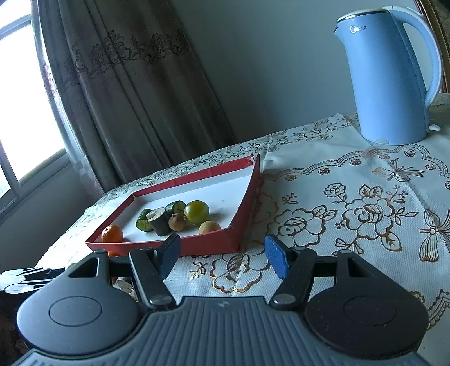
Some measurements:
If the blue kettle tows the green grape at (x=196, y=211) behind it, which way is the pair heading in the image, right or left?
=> Right
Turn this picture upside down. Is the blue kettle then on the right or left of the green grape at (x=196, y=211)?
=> Left
